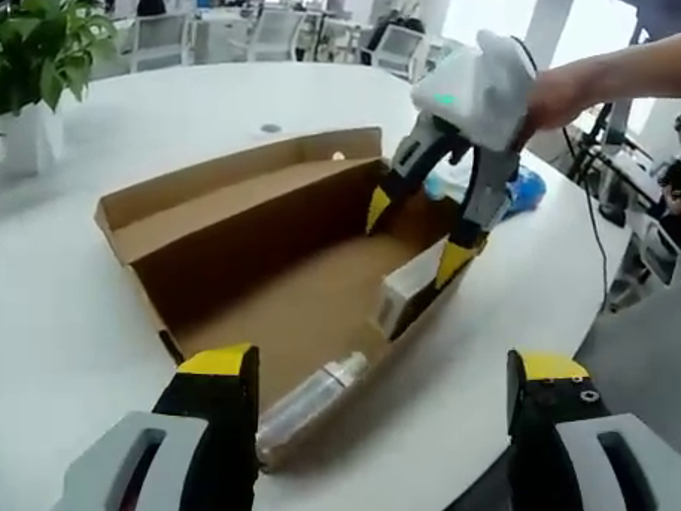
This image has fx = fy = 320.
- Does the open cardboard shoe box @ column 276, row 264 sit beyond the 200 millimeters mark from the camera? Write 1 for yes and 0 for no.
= 1
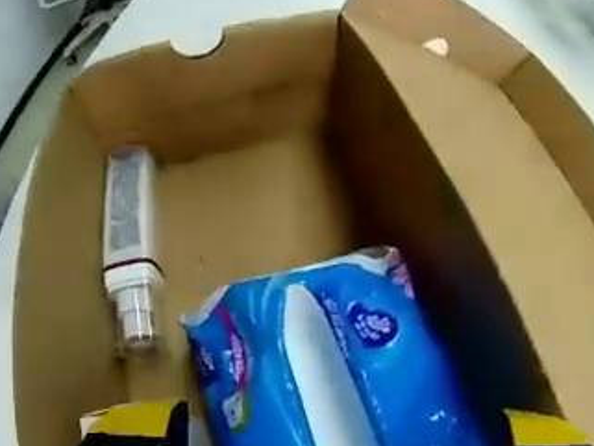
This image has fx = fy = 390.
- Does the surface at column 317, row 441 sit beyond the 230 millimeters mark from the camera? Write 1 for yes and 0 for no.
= 0
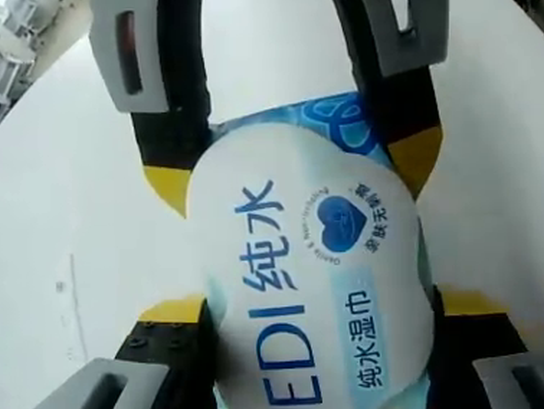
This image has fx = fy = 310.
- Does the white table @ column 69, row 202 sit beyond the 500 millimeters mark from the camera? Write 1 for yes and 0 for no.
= 0
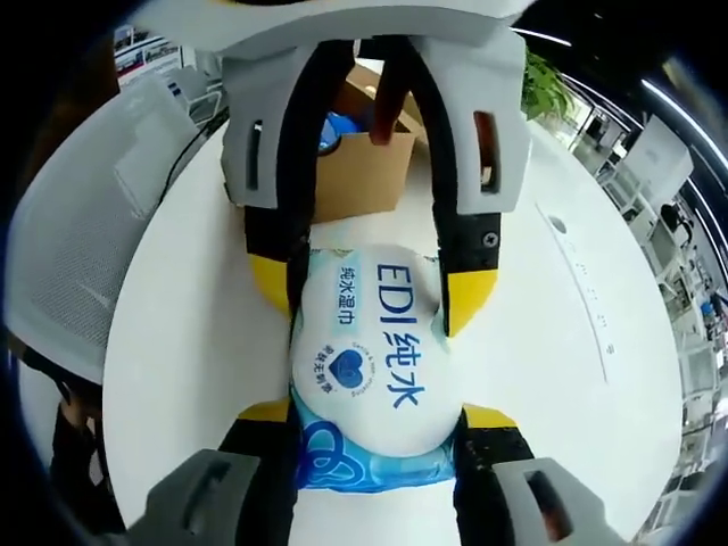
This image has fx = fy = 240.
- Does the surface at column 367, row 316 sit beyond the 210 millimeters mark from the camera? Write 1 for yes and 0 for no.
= 0
